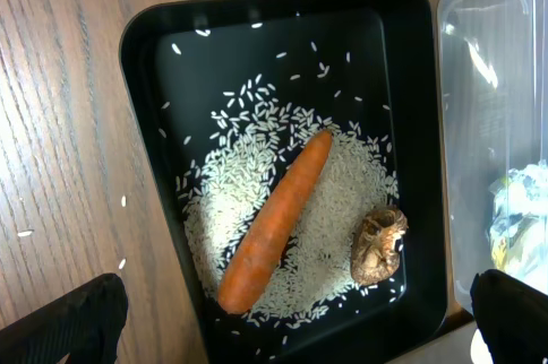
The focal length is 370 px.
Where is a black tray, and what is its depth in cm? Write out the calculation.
Location: (367, 19)
Edge pixels: (160, 194), (440, 165)
Size in pixels = sqrt((440 - 160)^2 + (194 - 165)^2) = 281 px
Actual size: about 19.0 cm
Depth = focal length * actual size / size in pixels = 370 * 19.0 / 281 = 25.0 cm
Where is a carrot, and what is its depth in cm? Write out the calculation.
Location: (254, 263)
Edge pixels: (229, 313), (319, 133)
Size in pixels = sqrt((319 - 229)^2 + (313 - 133)^2) = 201 px
Actual size: about 13.2 cm
Depth = focal length * actual size / size in pixels = 370 * 13.2 / 201 = 24.3 cm
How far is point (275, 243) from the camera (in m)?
0.239
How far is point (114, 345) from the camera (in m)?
0.091
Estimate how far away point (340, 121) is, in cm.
26.4
